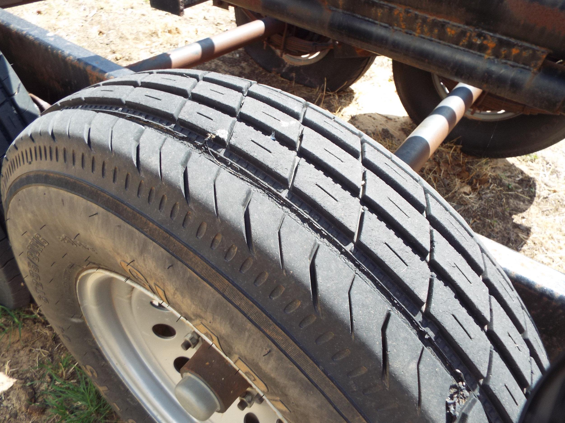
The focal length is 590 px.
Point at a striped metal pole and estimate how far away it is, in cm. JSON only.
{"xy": [437, 126], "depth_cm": 193.9}
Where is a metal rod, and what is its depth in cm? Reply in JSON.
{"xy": [211, 47], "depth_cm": 222.1}
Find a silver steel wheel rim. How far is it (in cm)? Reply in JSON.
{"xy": [477, 113], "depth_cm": 261.9}
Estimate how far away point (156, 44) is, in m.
3.246
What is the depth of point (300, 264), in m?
1.207
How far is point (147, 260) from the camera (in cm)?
131.4
